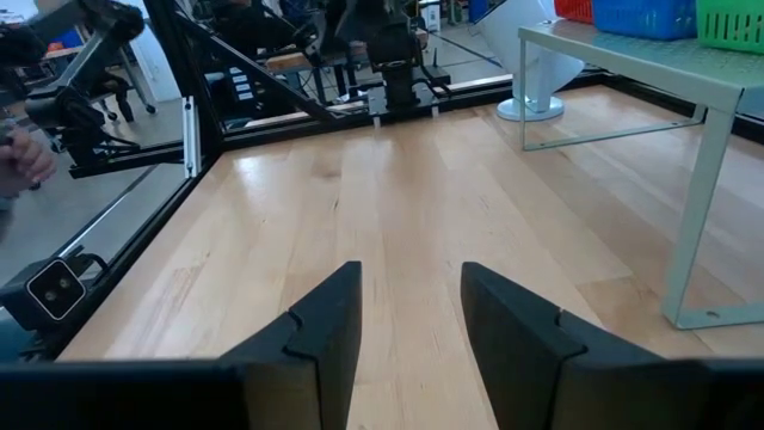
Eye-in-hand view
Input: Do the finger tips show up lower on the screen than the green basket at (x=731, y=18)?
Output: Yes
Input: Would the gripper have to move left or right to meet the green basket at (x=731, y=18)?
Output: Right
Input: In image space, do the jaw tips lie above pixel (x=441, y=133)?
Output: No
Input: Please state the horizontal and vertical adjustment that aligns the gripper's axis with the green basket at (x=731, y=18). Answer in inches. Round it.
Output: Right by 7 inches / up by 3 inches
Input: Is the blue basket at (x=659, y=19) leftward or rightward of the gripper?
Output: Right
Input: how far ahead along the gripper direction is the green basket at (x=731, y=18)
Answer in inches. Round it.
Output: 6 inches
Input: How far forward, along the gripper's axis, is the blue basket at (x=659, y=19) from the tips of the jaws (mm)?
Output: 198 millimetres
